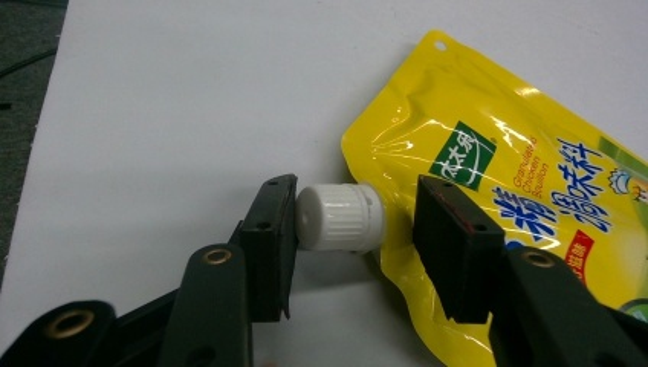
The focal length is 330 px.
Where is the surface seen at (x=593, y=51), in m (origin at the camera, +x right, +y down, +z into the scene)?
(0.196, -0.097, 0.240)

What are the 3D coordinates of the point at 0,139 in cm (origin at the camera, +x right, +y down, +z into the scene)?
(-71.1, -9.7, 72.5)

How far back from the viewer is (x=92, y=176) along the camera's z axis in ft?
0.357

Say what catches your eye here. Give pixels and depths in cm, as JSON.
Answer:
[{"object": "yellow pouch", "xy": [489, 153], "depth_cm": 12.6}]

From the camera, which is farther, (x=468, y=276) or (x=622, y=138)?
(x=622, y=138)

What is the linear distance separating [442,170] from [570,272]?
5.6 centimetres

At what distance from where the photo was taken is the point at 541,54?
0.721 ft

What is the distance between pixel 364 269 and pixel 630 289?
7.5 centimetres

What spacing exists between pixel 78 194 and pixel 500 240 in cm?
12.1

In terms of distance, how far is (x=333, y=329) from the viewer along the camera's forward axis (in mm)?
103

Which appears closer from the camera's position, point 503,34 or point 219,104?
point 219,104

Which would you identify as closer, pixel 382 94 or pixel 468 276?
pixel 468 276

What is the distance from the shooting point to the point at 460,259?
7.2 cm

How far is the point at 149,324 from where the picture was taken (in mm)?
62

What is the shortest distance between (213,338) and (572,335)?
0.054 m

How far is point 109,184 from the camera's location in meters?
0.109

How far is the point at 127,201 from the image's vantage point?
107 mm

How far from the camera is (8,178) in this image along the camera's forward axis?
0.680 m
